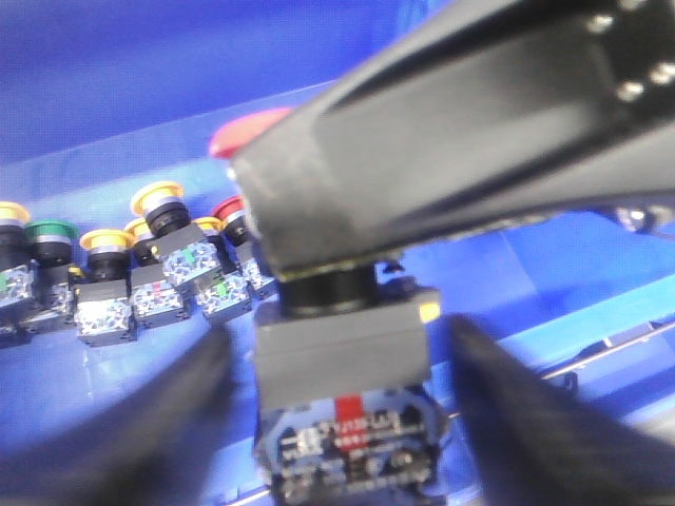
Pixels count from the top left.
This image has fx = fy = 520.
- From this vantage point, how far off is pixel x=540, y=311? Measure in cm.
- 39.8 centimeters
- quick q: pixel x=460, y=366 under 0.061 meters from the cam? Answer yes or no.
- no
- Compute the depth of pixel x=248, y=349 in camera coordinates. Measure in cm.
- 10.9 centimeters
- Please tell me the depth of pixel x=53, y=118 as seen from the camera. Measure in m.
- 0.417 meters
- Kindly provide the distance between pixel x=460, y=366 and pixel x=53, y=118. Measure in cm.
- 42.2 centimeters
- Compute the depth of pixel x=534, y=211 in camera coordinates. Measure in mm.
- 82 millimeters
